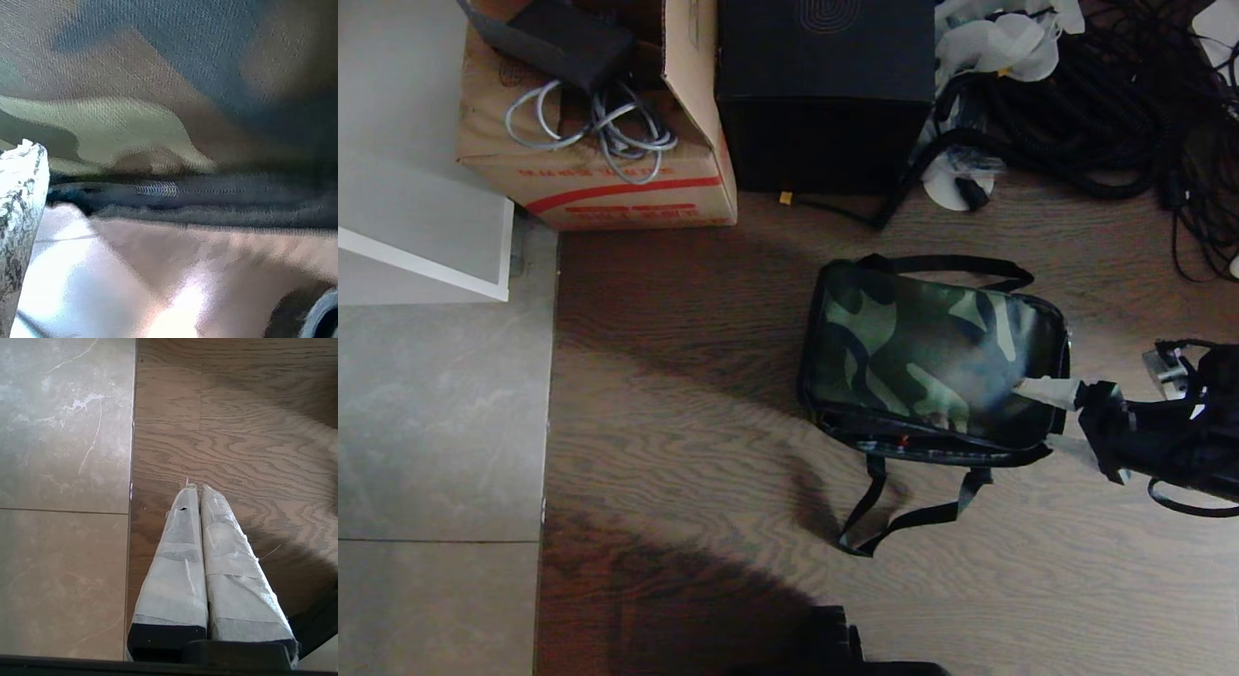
Check: pixel x=333, y=294 nearer than 10 inches to camera?
Nope.

Check: pixel x=231, y=295 nearer than 21 inches to camera?
Nope.

Check: pixel x=239, y=285 nearer than 10 inches to camera?
Nope.

Check: pixel x=141, y=238 nearer than 20 inches to camera?
Nope.

Check: pixel x=114, y=251 nearer than 20 inches to camera?
Nope.

Check: pixel x=200, y=280 nearer than 11 inches to camera?
Nope.

what depth is pixel x=326, y=323 at
Measure in inches.
17.3 inches.

